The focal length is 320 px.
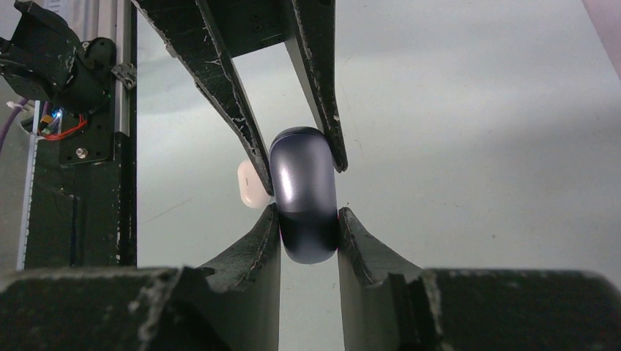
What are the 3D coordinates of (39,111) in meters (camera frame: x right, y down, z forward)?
(-0.403, -0.096, 0.458)

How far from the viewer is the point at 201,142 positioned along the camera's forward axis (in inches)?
17.32

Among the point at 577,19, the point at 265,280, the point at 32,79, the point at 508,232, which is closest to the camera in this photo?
the point at 265,280

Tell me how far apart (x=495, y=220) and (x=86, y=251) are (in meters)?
0.527

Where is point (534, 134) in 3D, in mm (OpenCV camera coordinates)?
(307, -59, 433)

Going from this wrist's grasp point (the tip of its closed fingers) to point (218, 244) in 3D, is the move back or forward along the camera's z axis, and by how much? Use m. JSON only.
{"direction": "forward", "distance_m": 0.252}

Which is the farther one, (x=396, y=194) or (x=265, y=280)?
(x=396, y=194)

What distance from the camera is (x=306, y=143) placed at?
129mm

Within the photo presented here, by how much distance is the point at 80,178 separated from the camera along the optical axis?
425 millimetres

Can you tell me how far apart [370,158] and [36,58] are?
0.400 metres

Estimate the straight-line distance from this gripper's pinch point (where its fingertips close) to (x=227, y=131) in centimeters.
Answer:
32.8

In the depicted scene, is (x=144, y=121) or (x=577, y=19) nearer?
(x=144, y=121)

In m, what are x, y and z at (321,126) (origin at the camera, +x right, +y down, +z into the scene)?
(0.004, -0.022, 0.141)

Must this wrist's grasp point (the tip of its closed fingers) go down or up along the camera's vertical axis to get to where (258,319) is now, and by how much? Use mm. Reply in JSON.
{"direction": "down", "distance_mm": 18}

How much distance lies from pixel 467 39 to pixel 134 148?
0.522 m

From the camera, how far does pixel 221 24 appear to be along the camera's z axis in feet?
0.420

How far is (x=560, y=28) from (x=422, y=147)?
0.985ft

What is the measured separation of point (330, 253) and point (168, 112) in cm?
40.4

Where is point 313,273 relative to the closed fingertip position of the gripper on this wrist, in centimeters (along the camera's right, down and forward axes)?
(0.0, 10.2, 24.0)

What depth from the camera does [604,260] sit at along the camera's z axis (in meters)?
0.386

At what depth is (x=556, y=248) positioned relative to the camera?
1.284ft

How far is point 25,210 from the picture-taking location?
415 mm

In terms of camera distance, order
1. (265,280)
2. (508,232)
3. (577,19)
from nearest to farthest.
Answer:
1. (265,280)
2. (508,232)
3. (577,19)

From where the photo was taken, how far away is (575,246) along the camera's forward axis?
392 millimetres

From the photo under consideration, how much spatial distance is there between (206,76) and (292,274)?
0.316 m

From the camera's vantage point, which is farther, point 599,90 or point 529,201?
point 599,90

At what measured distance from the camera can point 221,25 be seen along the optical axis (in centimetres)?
12.8
